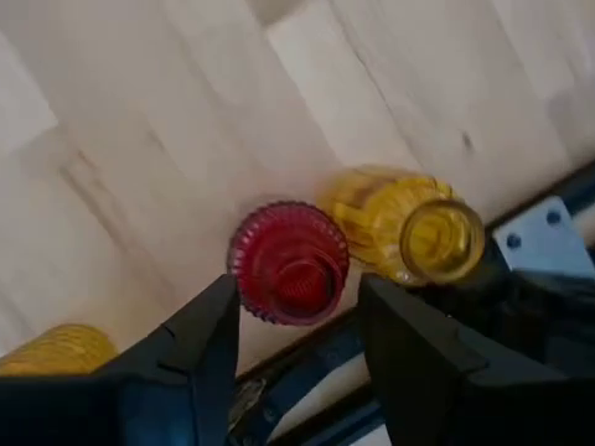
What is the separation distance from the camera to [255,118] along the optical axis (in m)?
0.259

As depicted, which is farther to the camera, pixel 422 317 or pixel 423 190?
pixel 423 190

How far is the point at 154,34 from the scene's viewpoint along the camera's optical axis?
0.804 ft

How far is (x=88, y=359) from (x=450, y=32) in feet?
0.984

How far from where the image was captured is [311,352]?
0.851 feet

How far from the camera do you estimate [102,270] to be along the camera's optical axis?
257 millimetres

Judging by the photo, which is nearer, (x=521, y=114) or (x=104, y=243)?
(x=104, y=243)

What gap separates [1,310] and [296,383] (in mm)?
200

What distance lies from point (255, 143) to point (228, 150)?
0.018 meters

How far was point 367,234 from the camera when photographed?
19.2 cm

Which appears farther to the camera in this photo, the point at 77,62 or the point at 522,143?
the point at 522,143

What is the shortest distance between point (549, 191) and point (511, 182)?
0.089 feet

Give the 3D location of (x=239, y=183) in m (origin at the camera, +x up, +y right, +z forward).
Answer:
(0.025, -0.038, 0.262)

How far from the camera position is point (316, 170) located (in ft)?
0.879

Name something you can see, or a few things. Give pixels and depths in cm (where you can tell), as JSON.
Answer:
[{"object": "yellow vase", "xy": [414, 229], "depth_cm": 17.5}, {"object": "red vase", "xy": [289, 263]}]

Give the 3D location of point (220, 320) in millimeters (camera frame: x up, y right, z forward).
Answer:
(-18, -14, 74)

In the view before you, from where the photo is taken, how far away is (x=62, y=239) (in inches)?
9.90

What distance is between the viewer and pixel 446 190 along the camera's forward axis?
0.185 meters
